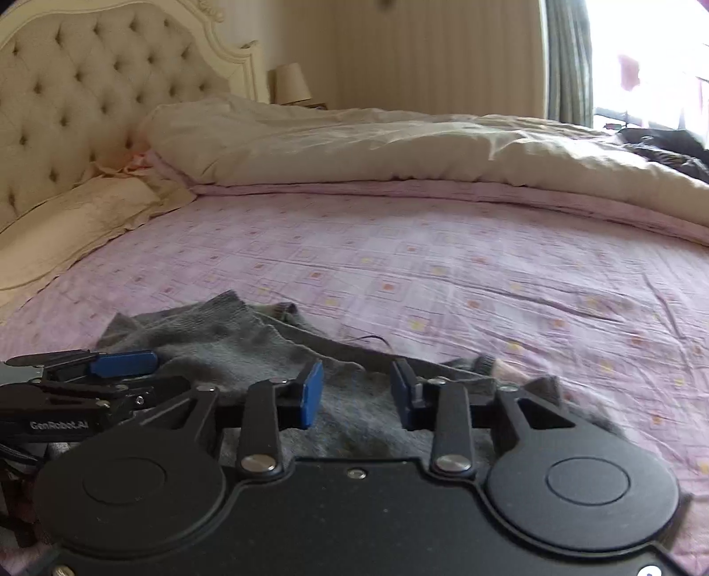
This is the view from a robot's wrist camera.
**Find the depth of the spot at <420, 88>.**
1840 mm.

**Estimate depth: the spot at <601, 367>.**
200 mm.

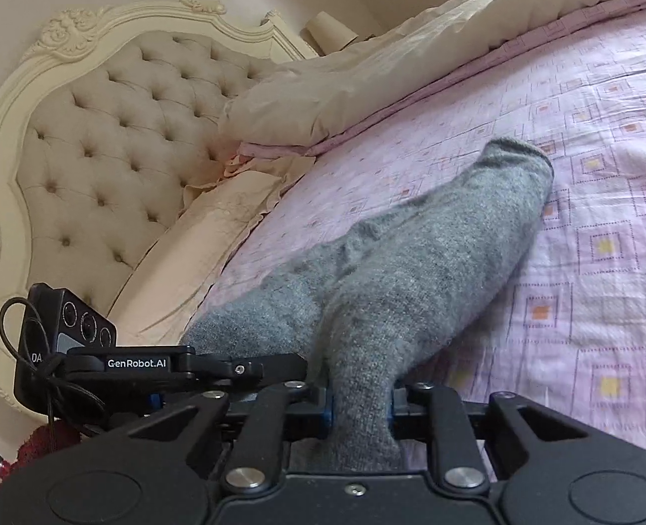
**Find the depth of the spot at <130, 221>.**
1013 mm.

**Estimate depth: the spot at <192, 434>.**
70 mm.

